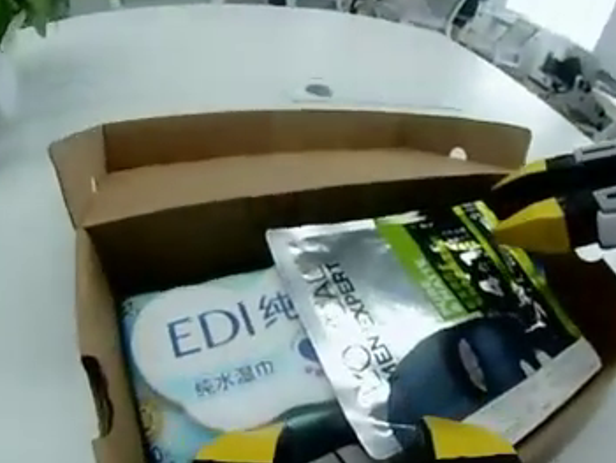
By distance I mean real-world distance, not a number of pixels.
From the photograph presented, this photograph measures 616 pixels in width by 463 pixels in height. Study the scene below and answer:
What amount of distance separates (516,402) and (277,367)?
112 mm

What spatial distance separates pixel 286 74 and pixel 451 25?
2.729m

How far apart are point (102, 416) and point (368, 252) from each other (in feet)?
0.466

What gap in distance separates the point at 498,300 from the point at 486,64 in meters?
0.983

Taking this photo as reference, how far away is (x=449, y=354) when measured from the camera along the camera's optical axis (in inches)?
5.97

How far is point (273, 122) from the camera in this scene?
0.317m

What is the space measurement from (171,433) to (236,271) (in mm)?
92

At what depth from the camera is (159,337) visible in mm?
144

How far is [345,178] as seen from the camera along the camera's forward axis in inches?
7.80

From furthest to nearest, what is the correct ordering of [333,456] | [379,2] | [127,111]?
[379,2], [127,111], [333,456]

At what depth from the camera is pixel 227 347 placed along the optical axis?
144 mm

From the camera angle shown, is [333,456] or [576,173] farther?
[576,173]

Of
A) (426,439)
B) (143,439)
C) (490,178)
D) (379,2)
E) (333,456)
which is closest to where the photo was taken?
(426,439)

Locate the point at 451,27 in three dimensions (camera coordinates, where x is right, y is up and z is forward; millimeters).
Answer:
(1117, 1706, 2578)

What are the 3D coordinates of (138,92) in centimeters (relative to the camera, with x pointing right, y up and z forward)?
(-21.5, 17.6, 41.3)

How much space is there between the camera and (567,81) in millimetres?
3360

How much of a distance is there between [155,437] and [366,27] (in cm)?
98.9

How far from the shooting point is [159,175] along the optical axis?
0.241m

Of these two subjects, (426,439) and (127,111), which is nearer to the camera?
(426,439)

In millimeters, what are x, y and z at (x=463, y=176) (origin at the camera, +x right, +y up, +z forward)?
(100, 37, 226)

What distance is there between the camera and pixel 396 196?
209mm

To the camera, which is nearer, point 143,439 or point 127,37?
point 143,439

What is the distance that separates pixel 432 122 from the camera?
34.2cm
